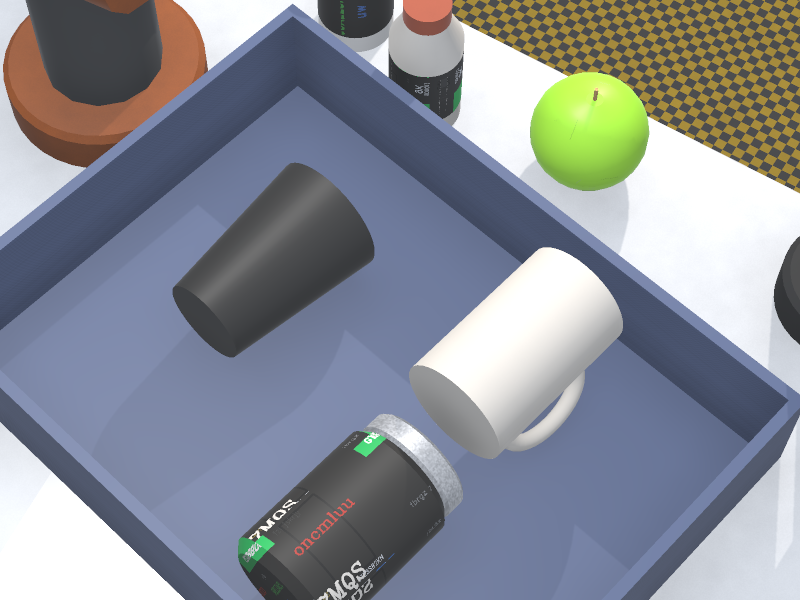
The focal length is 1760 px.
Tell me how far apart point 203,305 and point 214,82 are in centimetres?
15.2

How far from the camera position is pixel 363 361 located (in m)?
1.06

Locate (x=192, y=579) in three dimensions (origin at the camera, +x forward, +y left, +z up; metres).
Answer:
(0.930, 0.110, -0.148)

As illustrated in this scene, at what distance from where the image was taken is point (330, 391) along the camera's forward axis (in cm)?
104.6

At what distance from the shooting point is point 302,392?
104.6cm

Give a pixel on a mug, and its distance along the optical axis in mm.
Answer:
[519,356], 951 mm

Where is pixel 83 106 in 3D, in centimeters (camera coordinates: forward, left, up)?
(111.0, 19.9, 12.2)

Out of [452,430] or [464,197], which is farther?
[464,197]

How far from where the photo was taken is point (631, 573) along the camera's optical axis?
915mm

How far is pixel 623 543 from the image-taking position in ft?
3.28

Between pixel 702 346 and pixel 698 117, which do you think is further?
pixel 698 117

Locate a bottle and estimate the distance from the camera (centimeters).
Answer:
(428, 55), 107.5 centimeters

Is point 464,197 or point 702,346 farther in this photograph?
point 464,197

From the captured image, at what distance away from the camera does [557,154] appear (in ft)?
3.54

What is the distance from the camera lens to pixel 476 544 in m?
1.00

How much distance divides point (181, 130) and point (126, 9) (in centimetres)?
10.0

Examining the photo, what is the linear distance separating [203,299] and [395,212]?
163 millimetres

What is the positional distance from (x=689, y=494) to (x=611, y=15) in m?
1.10

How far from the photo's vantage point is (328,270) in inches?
40.55
